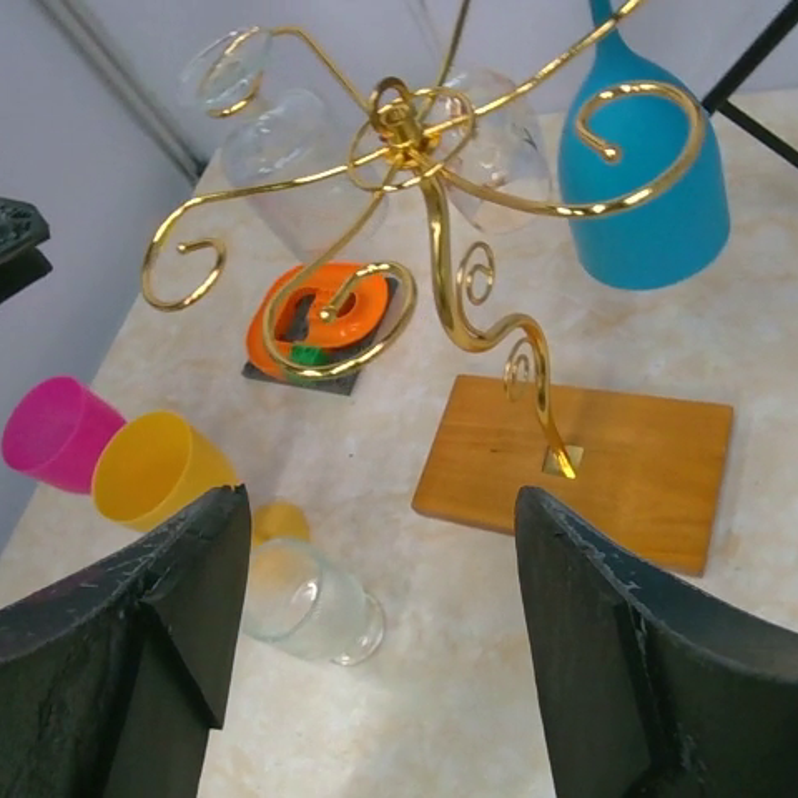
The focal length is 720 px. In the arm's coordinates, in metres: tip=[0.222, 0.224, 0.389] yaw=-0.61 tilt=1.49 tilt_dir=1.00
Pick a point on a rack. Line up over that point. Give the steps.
Rack: at (421, 157)
Going straight down, the gripper lands at: (632, 765)
Offset right in the picture ~ -0.004 m
Offset up in the picture ~ 0.177 m
Picture right, in the arm's axes = (cos(yaw), sin(yaw)) = (cos(-0.61), sin(-0.61)) = (0.820, -0.573)
Picture up, in the arm's axes = (-sin(yaw), cos(yaw)) = (0.573, 0.820)
Move = offset right * picture right + offset up * picture up = -0.004 * (0.820, -0.573) + 0.177 * (0.573, 0.820) = (0.098, 0.147) m
New position = tip + move = (0.222, 0.224) + (0.098, 0.147) = (0.320, 0.371) m
Distance to move = sqrt(0.098**2 + 0.147**2) = 0.177 m
Lined up before moving (within 0.02 m)? 0.177 >= 0.02, so no
